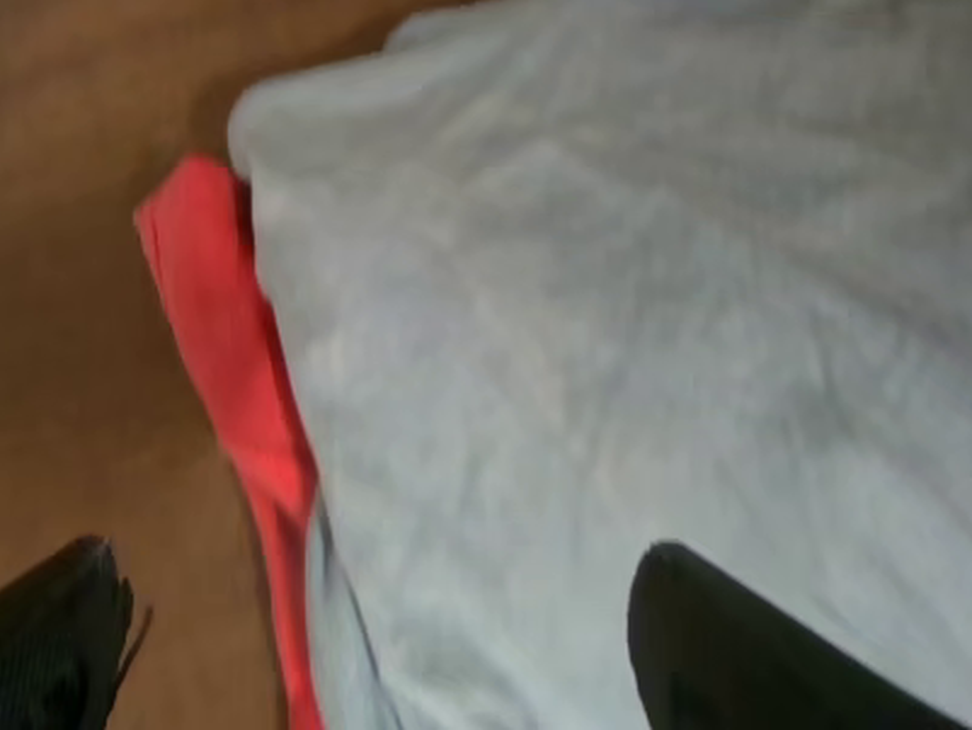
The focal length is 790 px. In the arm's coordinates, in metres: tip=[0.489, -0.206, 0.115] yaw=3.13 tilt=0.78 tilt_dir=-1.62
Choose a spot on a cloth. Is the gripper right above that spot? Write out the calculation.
Cloth: at (709, 219)
Going straight down, the gripper lands at: (362, 579)
Gap right in the picture ≈ 0.091 m
Gap up in the picture ≈ 0.090 m
Picture right, in the arm's axes = (cos(yaw), sin(yaw)) = (cos(3.13), sin(3.13)) = (-1.000, 0.012)
Picture up, in the arm's axes = (-sin(yaw), cos(yaw)) = (-0.012, -1.000)
Move = gap right · picture right + gap up · picture up = 0.091 · (-1.000, 0.012) + 0.090 · (-0.012, -1.000) = (-0.092, -0.089) m
Goal = tip + move = (0.489, -0.206) + (-0.092, -0.089) = (0.397, -0.295) m
Distance to move = √((-0.092)² + (-0.089)²) = 0.128 m
Lined up (within 0.02 m)? 0.128 ≥ 0.02, so no
